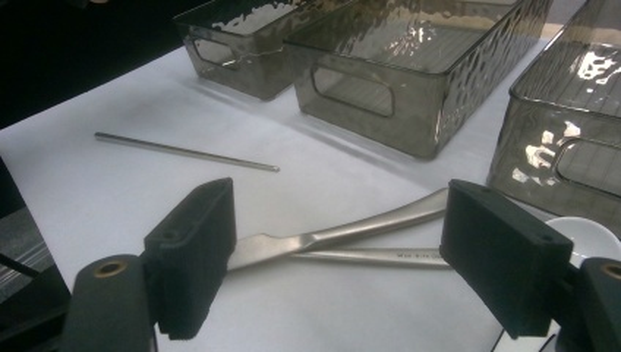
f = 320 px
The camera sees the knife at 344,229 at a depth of 21.6 cm.
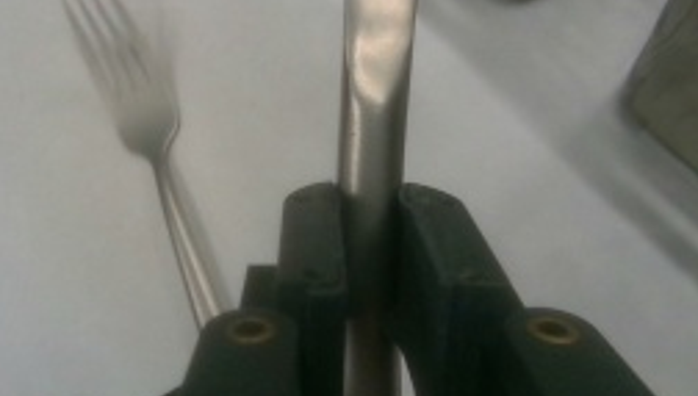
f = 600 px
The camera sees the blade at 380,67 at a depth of 8.6 cm.
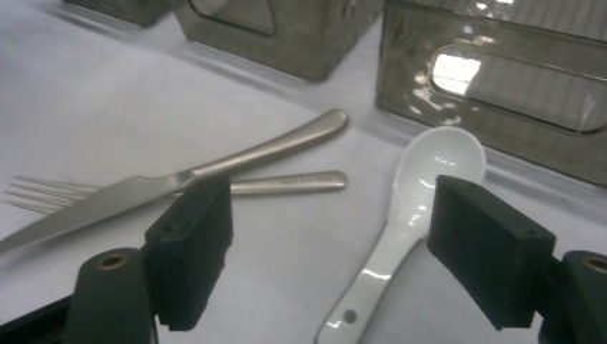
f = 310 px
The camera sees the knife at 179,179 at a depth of 18.8 cm.
